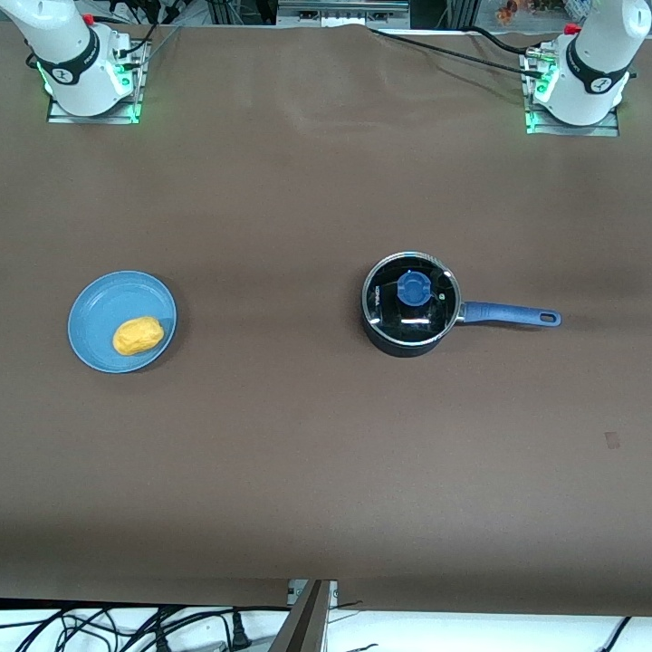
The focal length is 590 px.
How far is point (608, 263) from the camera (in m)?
1.150
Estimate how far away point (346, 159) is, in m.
1.211
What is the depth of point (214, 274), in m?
1.145
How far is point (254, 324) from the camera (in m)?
1.109
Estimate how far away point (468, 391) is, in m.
1.069
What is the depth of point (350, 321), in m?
1.108
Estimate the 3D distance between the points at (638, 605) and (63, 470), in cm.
98.3
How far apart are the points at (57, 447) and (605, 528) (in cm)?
95.1
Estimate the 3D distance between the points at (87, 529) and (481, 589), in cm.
66.1
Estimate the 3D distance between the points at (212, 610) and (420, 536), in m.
0.360
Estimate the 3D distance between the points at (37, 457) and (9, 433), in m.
0.070
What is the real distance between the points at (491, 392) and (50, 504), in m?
0.793
